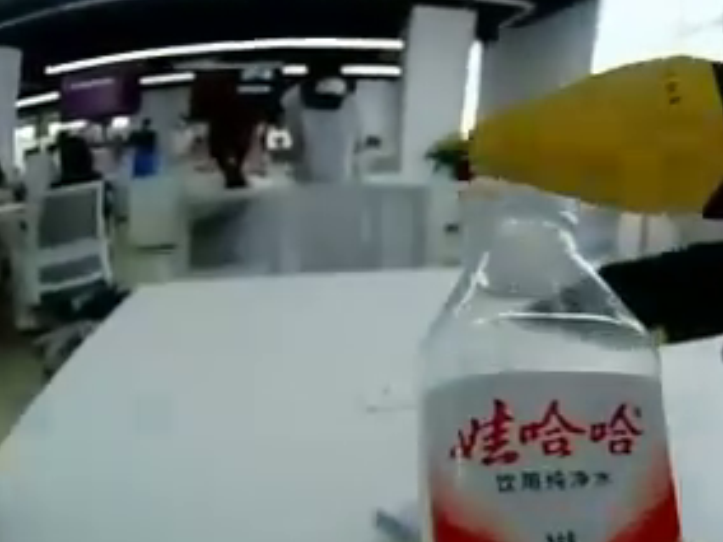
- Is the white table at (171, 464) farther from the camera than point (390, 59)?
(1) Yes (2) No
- 2
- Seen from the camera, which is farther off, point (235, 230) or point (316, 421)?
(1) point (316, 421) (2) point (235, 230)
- 2
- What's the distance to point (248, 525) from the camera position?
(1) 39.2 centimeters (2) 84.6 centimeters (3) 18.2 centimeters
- 1
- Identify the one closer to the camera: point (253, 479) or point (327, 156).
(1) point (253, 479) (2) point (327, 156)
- 1
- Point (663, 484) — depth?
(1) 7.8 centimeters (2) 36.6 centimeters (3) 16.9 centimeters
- 1
